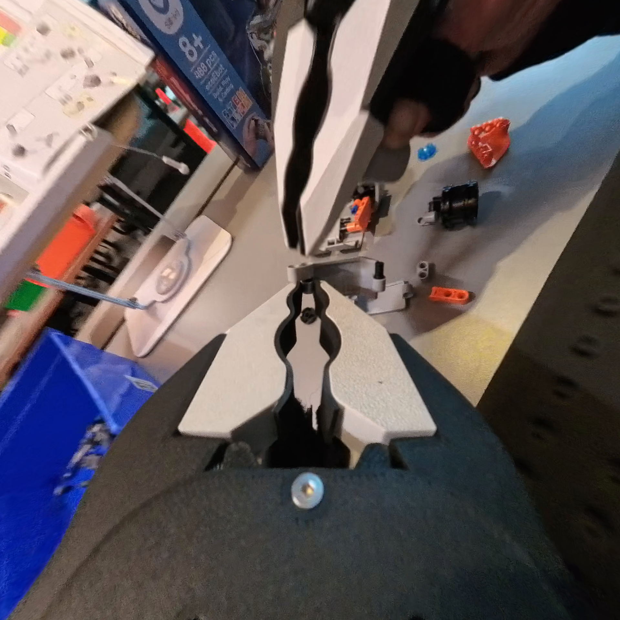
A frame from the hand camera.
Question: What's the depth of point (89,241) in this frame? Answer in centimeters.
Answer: Estimated at 138.5 centimeters.

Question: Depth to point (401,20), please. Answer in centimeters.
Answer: Maybe 8.4 centimeters.

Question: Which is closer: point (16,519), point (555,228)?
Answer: It looks like point (555,228) is nearer.

